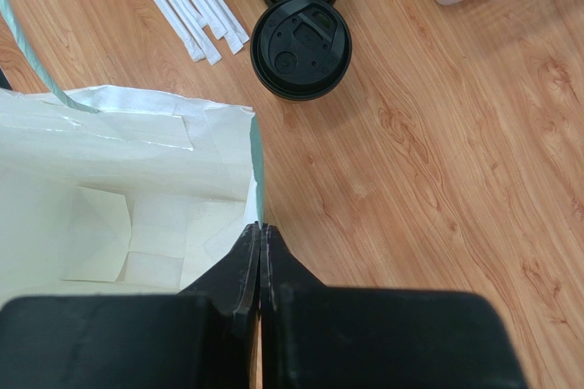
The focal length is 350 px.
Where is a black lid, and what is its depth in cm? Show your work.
Position in the image: (300, 48)
Opposite edges: (250, 50), (351, 50)
Size in pixels = 351 - 250 = 101 px
Physical size ≈ 8.8 cm
Distance from the camera = focal length * physical size / size in pixels = 350 * 8.8 / 101 = 30.5 cm
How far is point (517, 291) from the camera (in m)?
0.404
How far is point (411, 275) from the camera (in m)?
0.404
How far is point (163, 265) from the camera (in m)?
0.394
